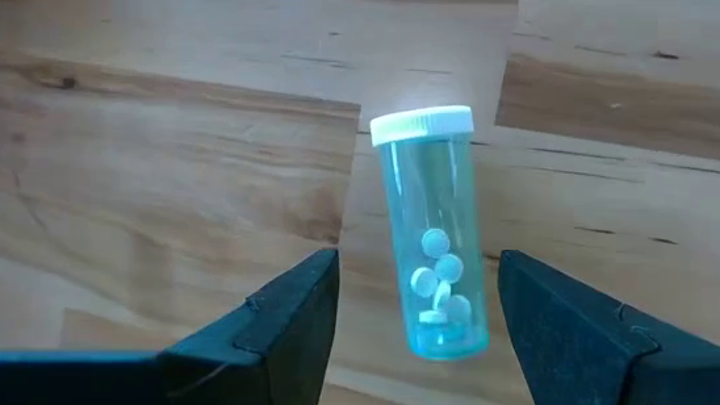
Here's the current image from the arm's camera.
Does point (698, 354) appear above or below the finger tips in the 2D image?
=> below
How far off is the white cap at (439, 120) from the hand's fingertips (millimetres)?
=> 38
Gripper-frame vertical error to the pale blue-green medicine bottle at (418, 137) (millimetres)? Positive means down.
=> -32
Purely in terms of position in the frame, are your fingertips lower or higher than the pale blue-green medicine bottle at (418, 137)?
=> lower
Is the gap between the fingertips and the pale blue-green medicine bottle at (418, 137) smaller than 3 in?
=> yes
